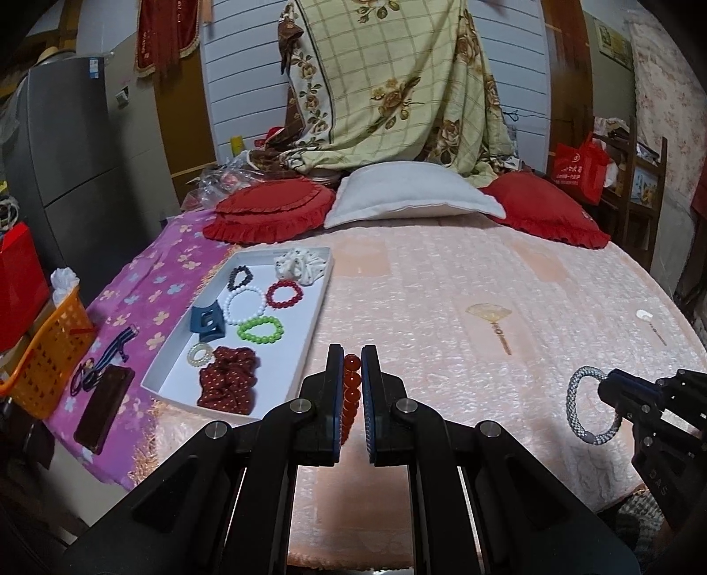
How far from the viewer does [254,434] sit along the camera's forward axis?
6.9 cm

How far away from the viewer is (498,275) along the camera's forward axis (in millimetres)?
439

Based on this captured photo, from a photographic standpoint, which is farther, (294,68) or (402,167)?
(294,68)

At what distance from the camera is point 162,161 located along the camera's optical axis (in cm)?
116.5

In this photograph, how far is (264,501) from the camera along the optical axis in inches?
1.71

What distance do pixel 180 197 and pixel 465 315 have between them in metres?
1.59

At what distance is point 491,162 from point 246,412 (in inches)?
49.97

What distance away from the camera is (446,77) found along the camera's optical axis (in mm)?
769

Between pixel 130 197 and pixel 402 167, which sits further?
pixel 130 197

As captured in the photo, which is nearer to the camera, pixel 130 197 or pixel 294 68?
pixel 294 68

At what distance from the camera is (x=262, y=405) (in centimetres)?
27.6

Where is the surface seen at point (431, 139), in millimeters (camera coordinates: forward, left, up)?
(970, -340, 620)

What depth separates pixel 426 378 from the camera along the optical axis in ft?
0.96

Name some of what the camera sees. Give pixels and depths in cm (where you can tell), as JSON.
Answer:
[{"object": "dark red bead bracelet", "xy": [349, 389]}, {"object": "orange basket", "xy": [49, 350]}, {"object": "dark case", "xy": [104, 409]}, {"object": "white pillow", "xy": [411, 195], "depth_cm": 58.0}, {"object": "white tray", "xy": [305, 323]}]

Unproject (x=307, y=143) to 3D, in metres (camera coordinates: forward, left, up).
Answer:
(1.017, 0.178, 0.613)

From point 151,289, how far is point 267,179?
1.996ft

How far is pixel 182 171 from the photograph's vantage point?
1205 millimetres

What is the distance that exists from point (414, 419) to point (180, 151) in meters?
1.63
